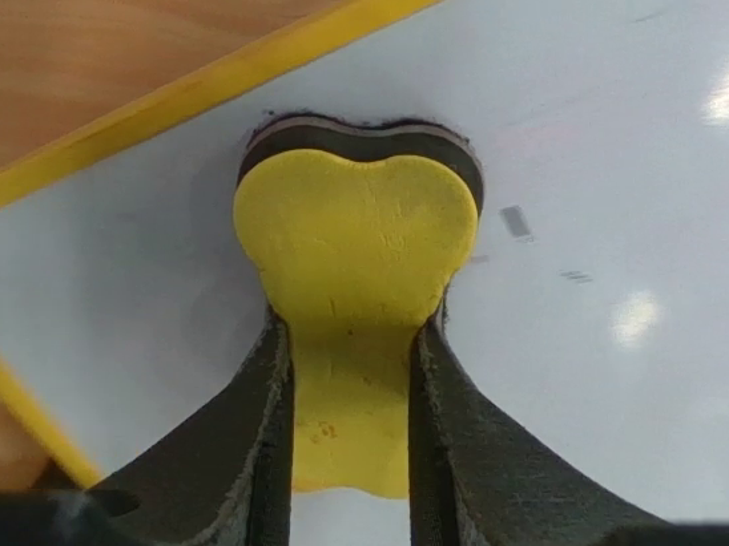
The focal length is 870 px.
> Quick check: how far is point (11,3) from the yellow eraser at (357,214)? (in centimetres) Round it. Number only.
14
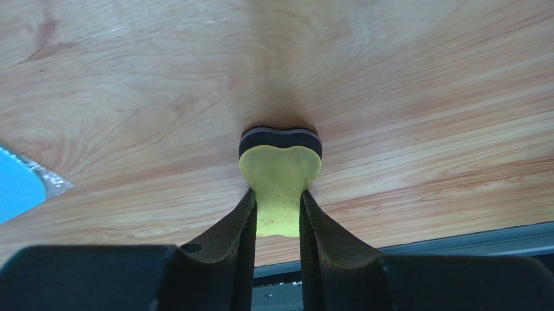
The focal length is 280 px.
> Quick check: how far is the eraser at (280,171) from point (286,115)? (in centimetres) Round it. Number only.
3
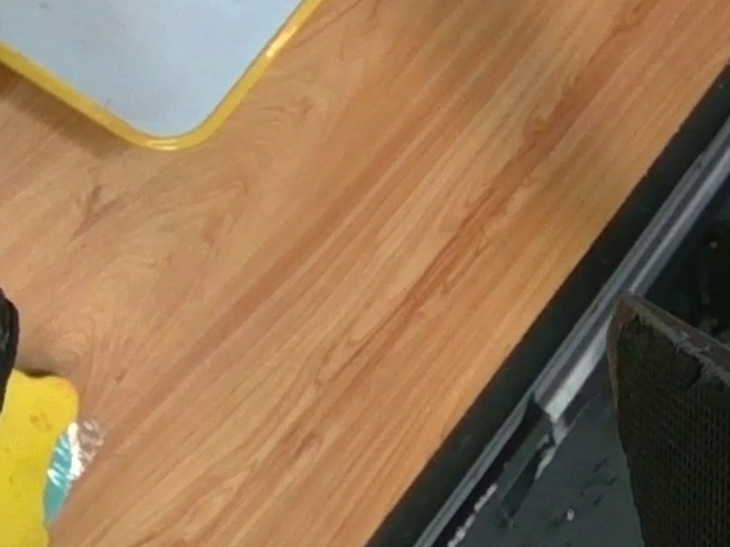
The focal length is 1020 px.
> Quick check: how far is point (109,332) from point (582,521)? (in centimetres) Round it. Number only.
29
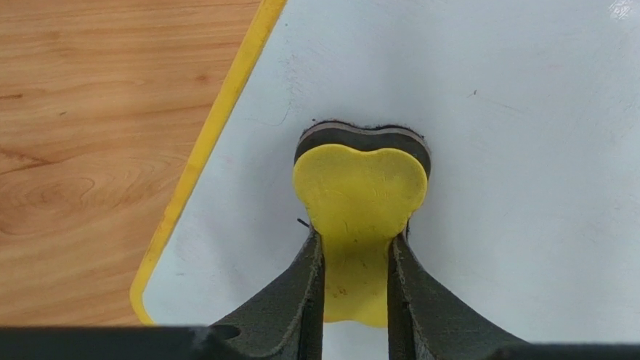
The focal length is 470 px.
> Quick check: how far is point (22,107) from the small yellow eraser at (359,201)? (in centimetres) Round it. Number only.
25
